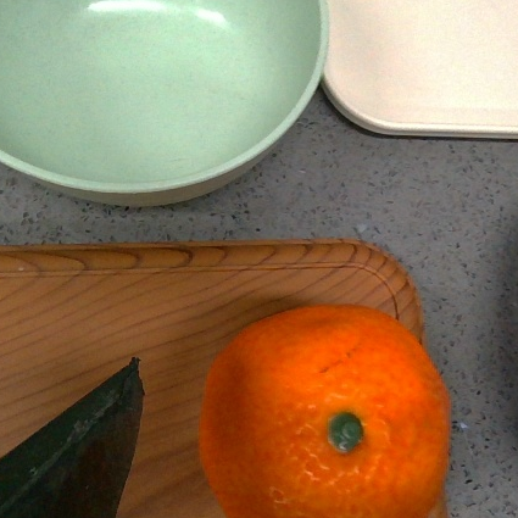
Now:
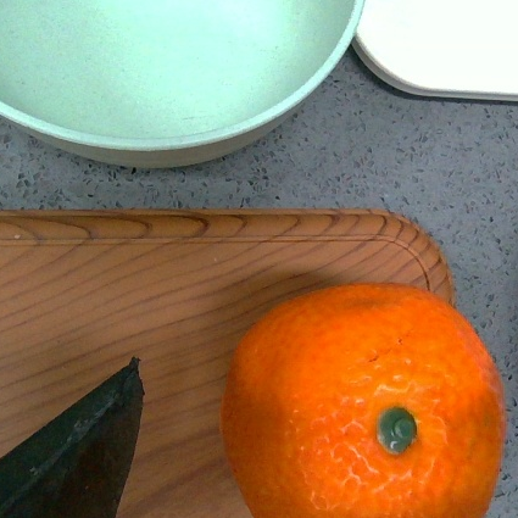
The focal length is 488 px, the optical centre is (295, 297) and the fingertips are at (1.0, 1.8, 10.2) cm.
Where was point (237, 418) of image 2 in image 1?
[210, 425]
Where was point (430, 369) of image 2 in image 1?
[375, 379]
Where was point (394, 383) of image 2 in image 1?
[342, 391]
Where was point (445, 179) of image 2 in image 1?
[413, 210]
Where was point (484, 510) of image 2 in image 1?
[429, 505]
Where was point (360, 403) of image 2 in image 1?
[312, 409]
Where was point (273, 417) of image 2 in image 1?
[238, 422]
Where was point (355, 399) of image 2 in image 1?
[308, 405]
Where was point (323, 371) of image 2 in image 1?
[281, 381]
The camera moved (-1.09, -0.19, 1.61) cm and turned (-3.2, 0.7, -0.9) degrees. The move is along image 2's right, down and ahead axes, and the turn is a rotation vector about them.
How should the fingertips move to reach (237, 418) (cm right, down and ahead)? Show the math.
In image 1: (210, 425)
Lens distortion: small
Without the rotation = (210, 425) rotated by (3.2, -0.7, 0.9) degrees = (203, 395)
Shift in x = 203 - 237 = -34 px
Pixels from centre = 203 - 295 = -92 px
Depth = (focal length · move right - pixels from centre · move ahead) / shift = (488 · (-1.09) - (-92) · 1.61) / (-34) = (-531.92 - (-148.12)) / (-34) = -383.8 / (-34) = 11.3 cm
Right of the camera = (x - centre x) · depth / focal length = (237 - 295) · 11.3 / 488 = -1.3 cm
Down from the camera = (y - centre y) · depth / focal length = (418 - 297) · 11.3 / 488 = 2.8 cm
Offset = (right, down, depth) - fingertips = (-1.3, 2.8, 11.3) - (1.0, 1.8, 10.2) = (-2.3, 1.0, 1.1) cm
Would closing now pinch that exact spot? maybe
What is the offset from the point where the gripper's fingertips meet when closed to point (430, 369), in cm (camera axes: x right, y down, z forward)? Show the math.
In image 1: (375, 379)
Lens distortion: small
Without the rotation = (375, 379) rotated by (3.2, -0.7, 0.9) degrees = (367, 352)
Shift in x = 367 - 430 = -63 px
Pixels from centre = 367 - 295 = 72 px
Depth = (focal length · move right - pixels from centre · move ahead) / shift = (488 · (-1.09) - 72 · 1.61) / (-63) = (-531.92 - 115.92) / (-63) = -647.84 / (-63) = 10.3 cm
Right of the camera = (x - centre x) · depth / focal length = (430 - 295) · 10.3 / 488 = 2.8 cm
Down from the camera = (y - centre y) · depth / focal length = (369 - 297) · 10.3 / 488 = 1.5 cm
Offset = (right, down, depth) - fingertips = (2.8, 1.5, 10.3) - (1.0, 1.8, 10.2) = (1.8, -0.3, 0.1) cm
Would closing now pinch that exact spot? yes
